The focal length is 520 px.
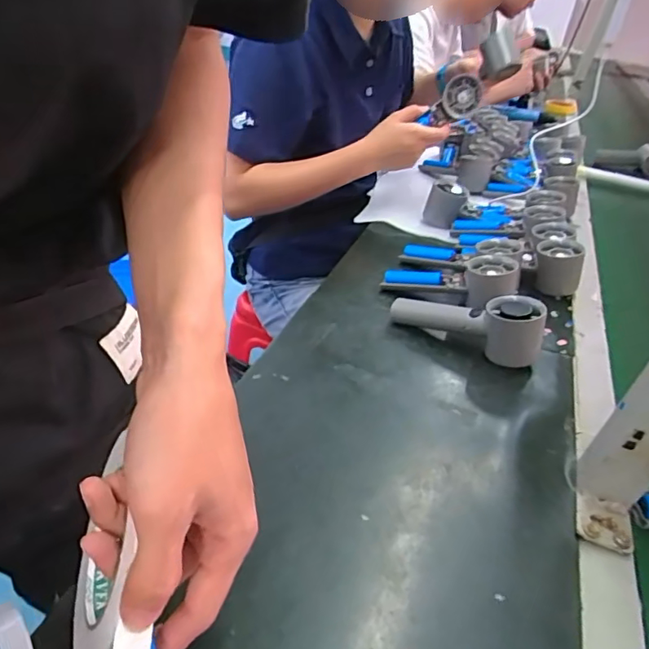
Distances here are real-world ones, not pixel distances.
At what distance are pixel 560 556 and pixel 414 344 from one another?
268 millimetres

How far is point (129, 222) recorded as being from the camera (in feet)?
0.95

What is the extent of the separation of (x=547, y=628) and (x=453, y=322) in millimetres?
322

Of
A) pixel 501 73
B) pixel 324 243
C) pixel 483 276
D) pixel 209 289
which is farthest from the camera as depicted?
pixel 324 243

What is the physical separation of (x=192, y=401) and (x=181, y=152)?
0.496 feet

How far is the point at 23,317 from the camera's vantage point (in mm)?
313

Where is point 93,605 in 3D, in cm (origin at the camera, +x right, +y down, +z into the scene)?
(-12.7, 15.4, 27.9)

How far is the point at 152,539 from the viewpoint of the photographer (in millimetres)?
199

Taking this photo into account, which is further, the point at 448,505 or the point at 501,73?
the point at 501,73

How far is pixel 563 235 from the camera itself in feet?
2.27

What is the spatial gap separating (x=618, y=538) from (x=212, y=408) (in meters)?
0.31

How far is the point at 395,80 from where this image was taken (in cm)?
95.4

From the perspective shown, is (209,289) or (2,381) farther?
(2,381)

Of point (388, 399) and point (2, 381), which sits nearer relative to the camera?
point (2, 381)

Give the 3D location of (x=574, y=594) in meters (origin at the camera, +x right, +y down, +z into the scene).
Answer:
(0.162, 0.176, 0.324)

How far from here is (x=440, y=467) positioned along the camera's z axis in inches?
16.37

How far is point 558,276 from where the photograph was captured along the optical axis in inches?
26.31

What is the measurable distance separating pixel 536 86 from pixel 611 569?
1.45 meters

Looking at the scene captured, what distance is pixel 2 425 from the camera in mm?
302

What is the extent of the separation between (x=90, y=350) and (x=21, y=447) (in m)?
0.07

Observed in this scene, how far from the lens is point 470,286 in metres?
0.60

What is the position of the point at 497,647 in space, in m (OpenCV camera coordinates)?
(0.105, 0.196, 0.302)

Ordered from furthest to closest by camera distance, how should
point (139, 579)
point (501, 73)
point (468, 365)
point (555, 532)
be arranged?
point (501, 73) → point (468, 365) → point (555, 532) → point (139, 579)
